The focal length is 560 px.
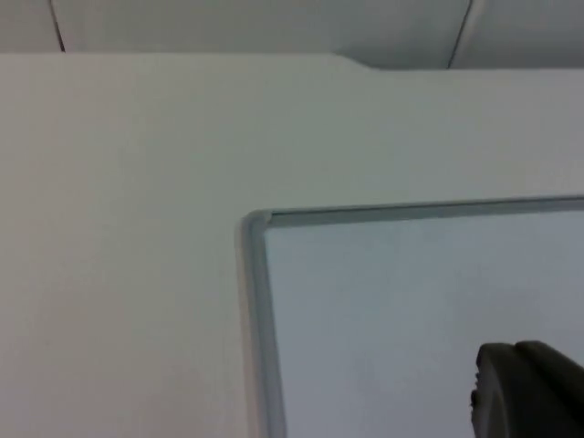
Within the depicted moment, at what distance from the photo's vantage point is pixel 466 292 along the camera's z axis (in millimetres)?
405

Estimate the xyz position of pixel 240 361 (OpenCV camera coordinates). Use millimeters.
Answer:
(-35, 84, 355)

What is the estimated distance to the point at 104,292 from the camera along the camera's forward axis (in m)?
0.379

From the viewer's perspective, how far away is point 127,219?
1.388ft

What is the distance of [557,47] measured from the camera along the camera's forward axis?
62.6 cm

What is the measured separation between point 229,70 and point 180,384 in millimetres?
336

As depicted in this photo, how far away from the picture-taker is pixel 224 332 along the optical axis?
1.205 feet

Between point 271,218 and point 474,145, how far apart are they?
0.707ft

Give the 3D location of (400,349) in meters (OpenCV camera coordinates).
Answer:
(0.069, 0.080, 0.370)

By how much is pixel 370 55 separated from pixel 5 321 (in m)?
0.435

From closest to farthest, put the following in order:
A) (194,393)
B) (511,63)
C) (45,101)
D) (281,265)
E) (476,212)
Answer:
1. (194,393)
2. (281,265)
3. (476,212)
4. (45,101)
5. (511,63)

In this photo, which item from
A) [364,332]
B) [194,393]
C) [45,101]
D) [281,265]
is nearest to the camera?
[194,393]

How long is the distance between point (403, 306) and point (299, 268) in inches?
3.07

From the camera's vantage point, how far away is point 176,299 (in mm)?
381

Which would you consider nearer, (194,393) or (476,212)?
(194,393)

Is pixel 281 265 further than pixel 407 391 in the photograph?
Yes

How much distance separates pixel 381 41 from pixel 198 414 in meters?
0.429

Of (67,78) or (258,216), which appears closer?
(258,216)

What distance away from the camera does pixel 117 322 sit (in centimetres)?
36.5

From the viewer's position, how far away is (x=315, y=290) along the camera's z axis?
394 millimetres

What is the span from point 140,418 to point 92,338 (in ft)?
0.207

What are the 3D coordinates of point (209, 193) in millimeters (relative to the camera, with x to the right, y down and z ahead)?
(-69, -28, 448)

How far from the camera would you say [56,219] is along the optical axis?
16.41 inches
